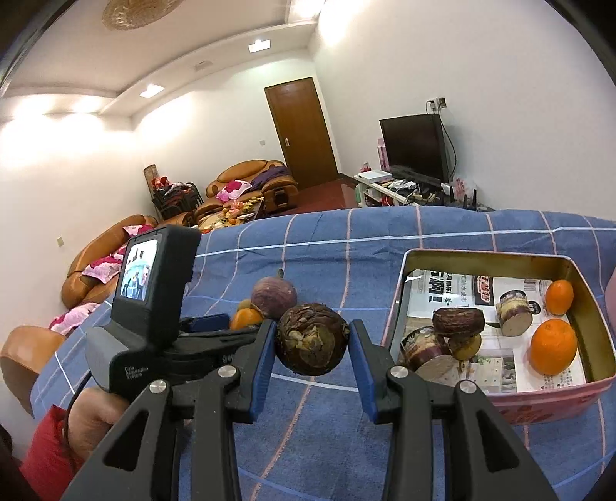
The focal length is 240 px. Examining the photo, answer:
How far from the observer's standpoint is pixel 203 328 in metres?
0.227

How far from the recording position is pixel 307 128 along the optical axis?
150.06 inches

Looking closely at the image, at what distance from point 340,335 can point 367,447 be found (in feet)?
0.307

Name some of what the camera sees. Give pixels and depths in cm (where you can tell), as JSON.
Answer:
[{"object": "pink tin box", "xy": [543, 406]}, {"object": "dark brown scaly fruit", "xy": [313, 339], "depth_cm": 10.4}]

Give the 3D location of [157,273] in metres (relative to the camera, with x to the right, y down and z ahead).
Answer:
(-0.091, 0.005, 0.120)

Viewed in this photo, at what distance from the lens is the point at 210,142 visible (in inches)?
141.32

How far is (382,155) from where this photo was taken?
6.761 ft

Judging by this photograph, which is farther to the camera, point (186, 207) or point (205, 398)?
point (186, 207)

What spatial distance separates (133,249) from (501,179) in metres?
1.447

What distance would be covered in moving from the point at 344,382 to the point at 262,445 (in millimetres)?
84

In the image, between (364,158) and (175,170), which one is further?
(175,170)

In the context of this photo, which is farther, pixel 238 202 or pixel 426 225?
pixel 238 202

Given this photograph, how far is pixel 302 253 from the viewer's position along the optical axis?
31.2 cm

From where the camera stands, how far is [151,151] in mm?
3394

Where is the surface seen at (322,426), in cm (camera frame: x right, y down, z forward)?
(0.9, 11.9, 14.5)

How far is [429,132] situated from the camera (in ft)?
3.852

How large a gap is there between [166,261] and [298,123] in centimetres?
443.3

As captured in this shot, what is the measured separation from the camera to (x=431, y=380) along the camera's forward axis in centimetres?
14.6
